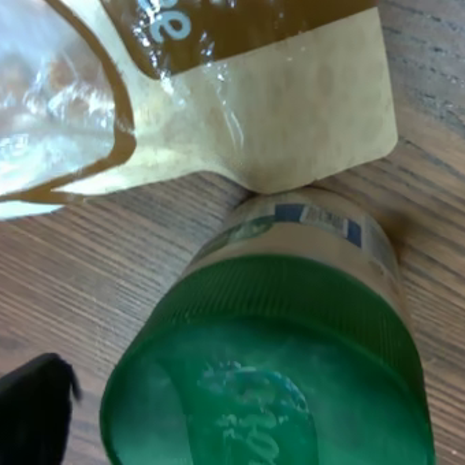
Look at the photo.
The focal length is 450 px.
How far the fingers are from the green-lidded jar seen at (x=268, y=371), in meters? Estimated at 0.020 meters.
